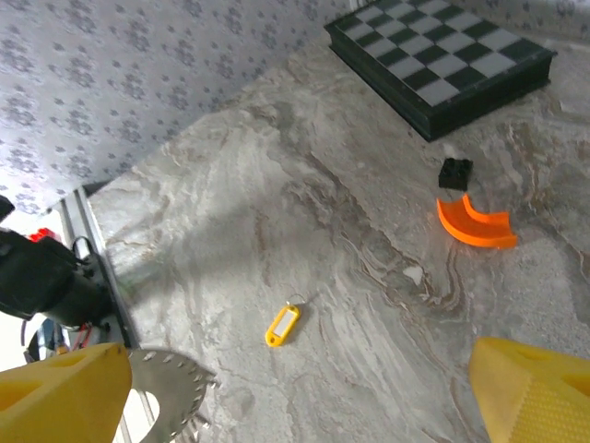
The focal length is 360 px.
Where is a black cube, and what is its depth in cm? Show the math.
Location: (455, 173)
Endpoints: (440, 171), (469, 176)
Size in the image = sqrt((469 - 440)**2 + (176 - 171)**2) = 29 px
Physical size ~ 3.1 cm
Distance from the camera = focal length * physical size / size in the image = 360 * 3.1 / 29 = 38.5 cm
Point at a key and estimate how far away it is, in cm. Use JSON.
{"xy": [283, 325], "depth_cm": 38.4}
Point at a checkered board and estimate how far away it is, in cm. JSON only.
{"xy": [442, 55], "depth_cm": 50.7}
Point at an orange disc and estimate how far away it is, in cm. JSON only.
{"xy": [475, 224], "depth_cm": 36.9}
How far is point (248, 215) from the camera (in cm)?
50.3
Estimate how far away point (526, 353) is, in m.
0.081
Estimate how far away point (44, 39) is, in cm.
55.3
